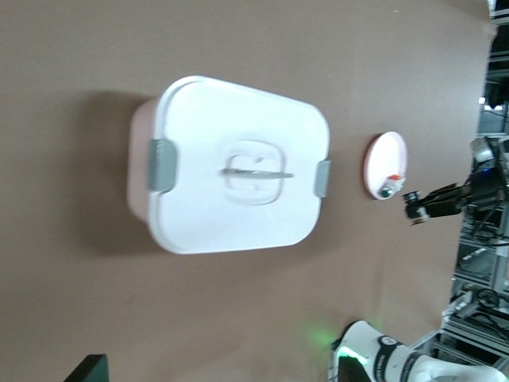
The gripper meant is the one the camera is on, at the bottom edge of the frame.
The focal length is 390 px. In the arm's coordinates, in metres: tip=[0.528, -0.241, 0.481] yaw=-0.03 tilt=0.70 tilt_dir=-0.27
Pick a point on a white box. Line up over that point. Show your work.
White box: pixel (235, 165)
Where the gripper would land: (14, 214)
Offset right in the picture ~ 0.267 m
Offset up in the picture ~ 0.055 m
Picture right, in the arm's axes = (cos(yaw), sin(yaw)) = (cos(-0.03), sin(-0.03)) = (1.000, -0.030)
Picture up, in the arm's axes = (-sin(yaw), cos(yaw)) = (0.030, 1.000)
Move = offset right * picture right + offset up * picture up = 0.267 * (1.000, -0.030) + 0.055 * (0.030, 1.000) = (0.269, 0.047) m
Target = tip + move = (0.528, -0.241) + (0.269, 0.047) = (0.797, -0.194) m
Length of the move = sqrt(0.269**2 + 0.047**2) = 0.273 m
Lined up already (within 0.02 m)? 0.273 >= 0.02, so no
